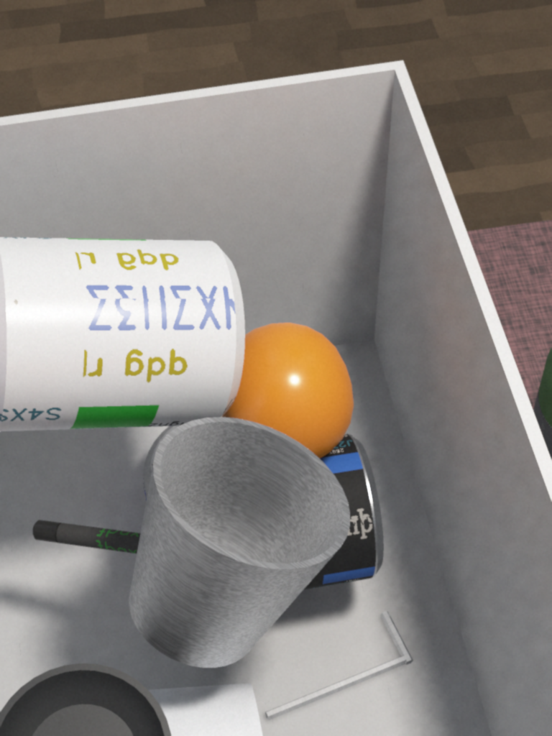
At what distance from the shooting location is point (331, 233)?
728mm

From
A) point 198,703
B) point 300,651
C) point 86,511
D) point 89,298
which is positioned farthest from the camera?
point 86,511

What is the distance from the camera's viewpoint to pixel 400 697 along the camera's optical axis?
679 mm

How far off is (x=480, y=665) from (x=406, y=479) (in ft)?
0.419

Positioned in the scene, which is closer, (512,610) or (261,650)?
(512,610)

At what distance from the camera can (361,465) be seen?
64.1cm

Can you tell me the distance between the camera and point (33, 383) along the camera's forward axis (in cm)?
54.9

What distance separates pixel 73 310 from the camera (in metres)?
0.550

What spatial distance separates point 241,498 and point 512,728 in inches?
6.79

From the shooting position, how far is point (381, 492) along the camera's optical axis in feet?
2.463

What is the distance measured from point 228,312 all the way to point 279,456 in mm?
67

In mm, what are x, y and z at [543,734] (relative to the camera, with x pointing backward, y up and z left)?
(-565, -157, -115)

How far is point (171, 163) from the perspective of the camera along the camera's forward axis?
2.170 ft

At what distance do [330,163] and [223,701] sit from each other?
276 mm

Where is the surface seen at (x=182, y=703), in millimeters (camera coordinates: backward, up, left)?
(-603, -154, 43)

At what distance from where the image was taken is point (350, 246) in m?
0.739

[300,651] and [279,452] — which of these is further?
[300,651]

